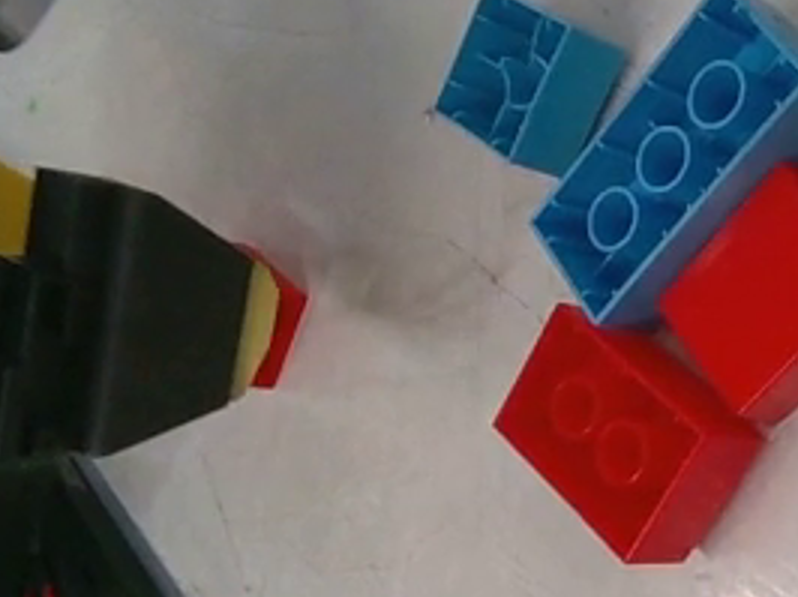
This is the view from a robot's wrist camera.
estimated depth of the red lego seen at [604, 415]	237 mm.
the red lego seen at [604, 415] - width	36 mm.
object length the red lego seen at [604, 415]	52 mm.
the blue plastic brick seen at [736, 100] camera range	230 mm.
